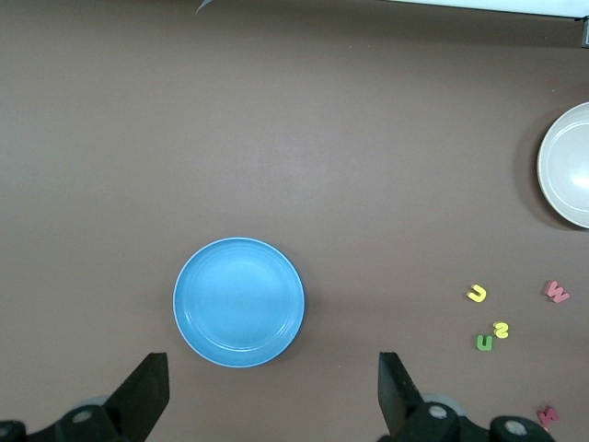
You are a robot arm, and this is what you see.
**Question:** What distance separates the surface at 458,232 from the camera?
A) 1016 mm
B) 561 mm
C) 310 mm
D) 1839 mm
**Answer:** B

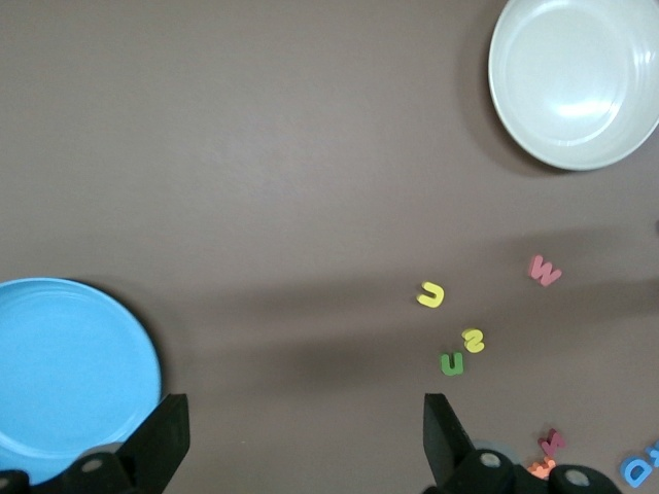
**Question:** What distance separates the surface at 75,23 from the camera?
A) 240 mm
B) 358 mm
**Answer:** B

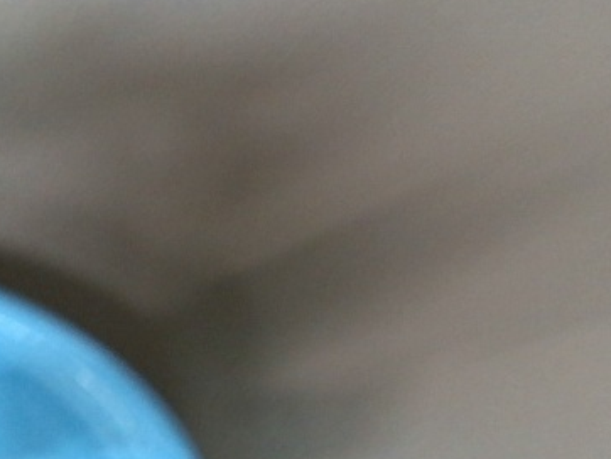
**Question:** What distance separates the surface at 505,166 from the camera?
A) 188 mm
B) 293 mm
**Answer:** A

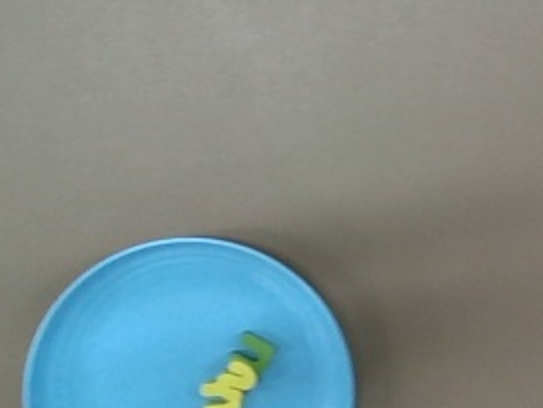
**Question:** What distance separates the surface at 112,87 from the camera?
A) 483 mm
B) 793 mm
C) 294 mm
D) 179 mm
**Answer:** A

